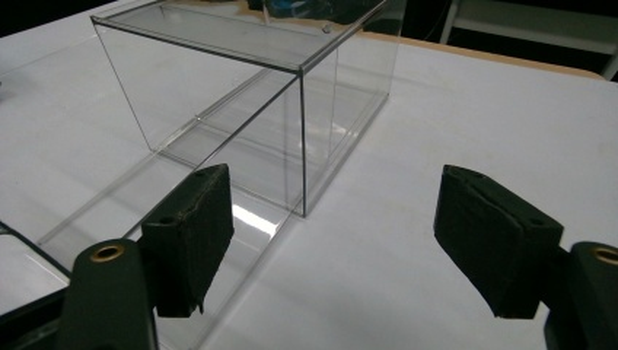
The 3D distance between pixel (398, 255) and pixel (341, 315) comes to 0.055 m.
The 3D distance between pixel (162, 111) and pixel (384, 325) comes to 0.216 m.
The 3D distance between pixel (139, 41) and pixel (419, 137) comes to 0.234 m.
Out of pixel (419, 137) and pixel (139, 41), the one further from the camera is pixel (419, 137).
